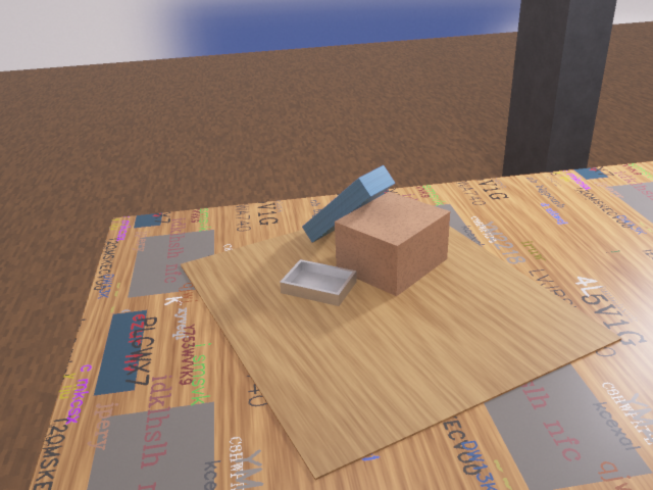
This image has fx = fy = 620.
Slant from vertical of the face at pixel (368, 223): 90°
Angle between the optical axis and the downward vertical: 60°
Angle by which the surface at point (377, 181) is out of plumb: 44°
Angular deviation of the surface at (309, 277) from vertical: 89°
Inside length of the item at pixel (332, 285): 2.7 inches
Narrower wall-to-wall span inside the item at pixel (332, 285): 1.9 inches
